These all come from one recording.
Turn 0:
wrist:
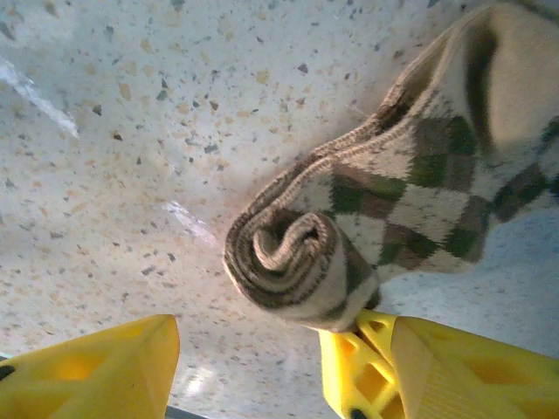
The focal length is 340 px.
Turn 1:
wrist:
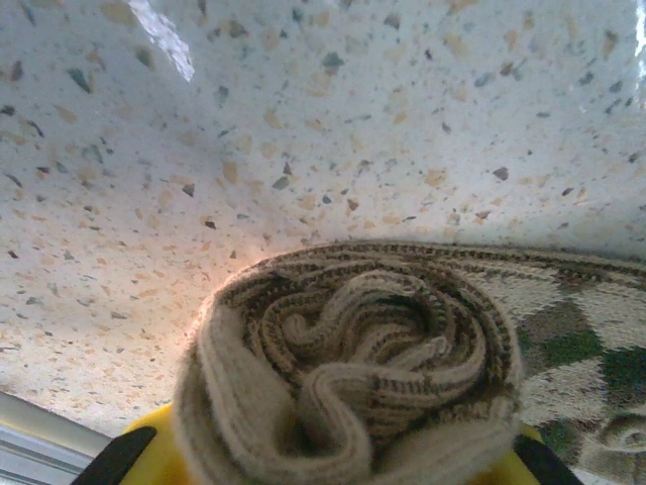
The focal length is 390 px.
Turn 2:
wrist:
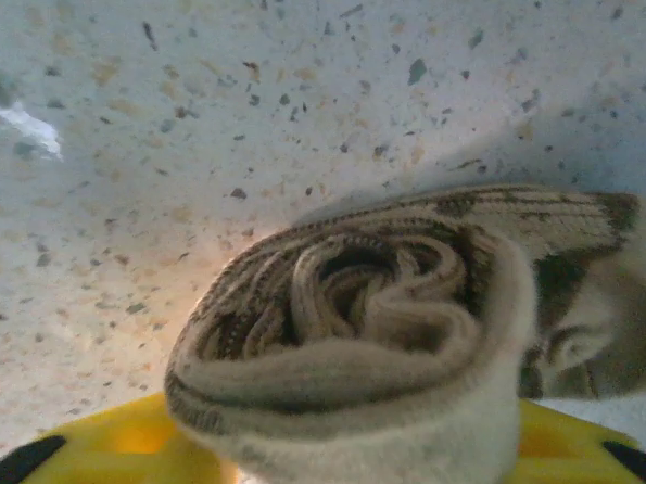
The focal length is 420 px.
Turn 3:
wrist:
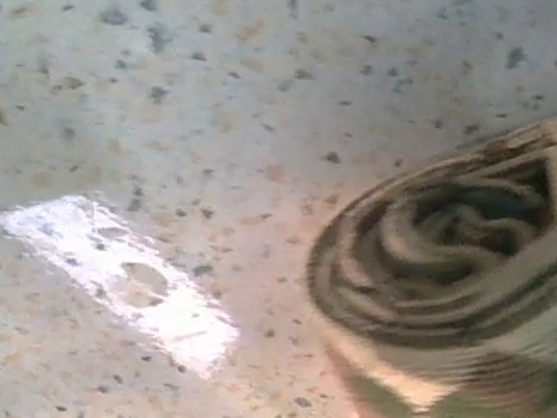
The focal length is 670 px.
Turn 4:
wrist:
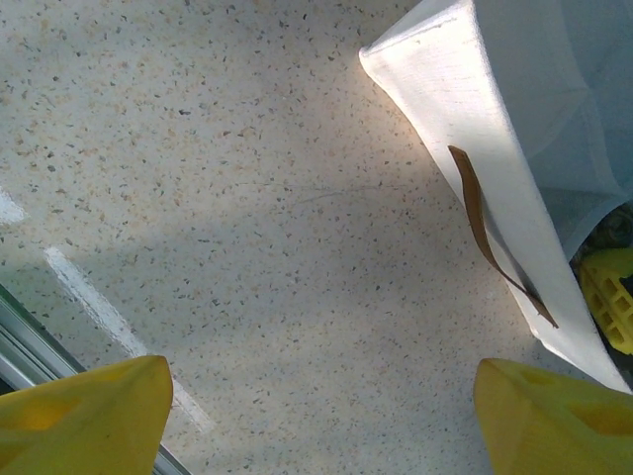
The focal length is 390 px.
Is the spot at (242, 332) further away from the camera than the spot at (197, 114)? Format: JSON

{"estimate": true}

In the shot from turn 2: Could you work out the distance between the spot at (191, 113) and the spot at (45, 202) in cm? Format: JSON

{"estimate_cm": 3.0}

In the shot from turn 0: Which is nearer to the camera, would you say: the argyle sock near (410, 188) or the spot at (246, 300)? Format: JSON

{"estimate": "argyle sock near (410, 188)"}

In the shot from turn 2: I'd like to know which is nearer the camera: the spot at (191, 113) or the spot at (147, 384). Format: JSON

{"estimate": "spot at (191, 113)"}

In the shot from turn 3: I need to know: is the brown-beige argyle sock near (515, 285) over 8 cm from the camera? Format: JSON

{"estimate": true}

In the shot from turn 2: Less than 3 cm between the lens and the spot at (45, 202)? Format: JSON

{"estimate": false}

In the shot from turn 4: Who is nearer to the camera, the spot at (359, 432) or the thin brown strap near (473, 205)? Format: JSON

{"estimate": "thin brown strap near (473, 205)"}

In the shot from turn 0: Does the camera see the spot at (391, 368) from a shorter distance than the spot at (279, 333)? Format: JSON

{"estimate": true}

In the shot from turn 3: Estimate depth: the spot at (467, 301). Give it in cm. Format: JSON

{"estimate_cm": 10.0}

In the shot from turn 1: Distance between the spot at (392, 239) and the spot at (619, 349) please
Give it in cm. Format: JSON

{"estimate_cm": 6.5}

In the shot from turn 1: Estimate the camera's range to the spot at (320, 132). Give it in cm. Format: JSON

{"estimate_cm": 6.4}

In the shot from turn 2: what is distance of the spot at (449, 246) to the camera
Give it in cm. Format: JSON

{"estimate_cm": 7.4}

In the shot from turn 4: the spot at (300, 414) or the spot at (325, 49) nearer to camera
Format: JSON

{"estimate": "spot at (325, 49)"}

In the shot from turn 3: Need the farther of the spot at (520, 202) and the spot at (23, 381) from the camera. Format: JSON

{"estimate": "spot at (23, 381)"}

